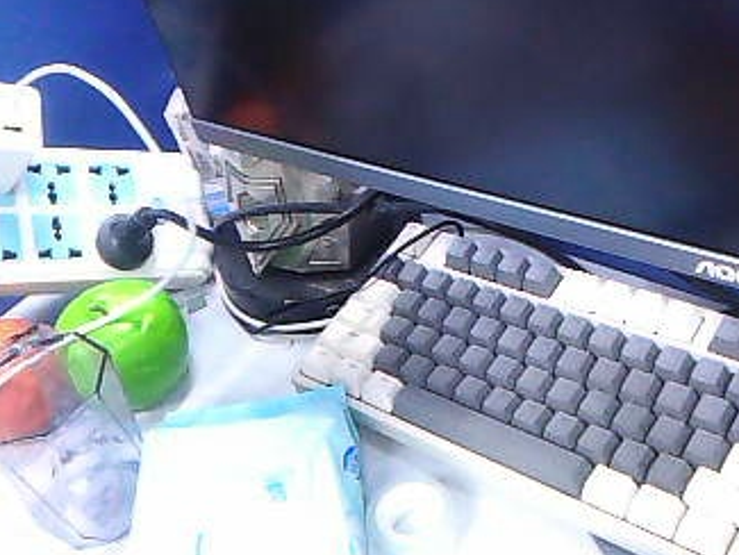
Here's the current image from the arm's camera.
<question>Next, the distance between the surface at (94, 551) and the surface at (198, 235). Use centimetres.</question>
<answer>22.0 centimetres</answer>
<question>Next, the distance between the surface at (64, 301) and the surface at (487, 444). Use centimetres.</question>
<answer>34.7 centimetres</answer>
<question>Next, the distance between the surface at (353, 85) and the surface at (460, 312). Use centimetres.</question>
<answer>18.7 centimetres</answer>
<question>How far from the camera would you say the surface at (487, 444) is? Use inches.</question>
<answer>21.3 inches</answer>
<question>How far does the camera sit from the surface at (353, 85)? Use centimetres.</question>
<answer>46.1 centimetres</answer>
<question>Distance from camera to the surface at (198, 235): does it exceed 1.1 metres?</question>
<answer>no</answer>
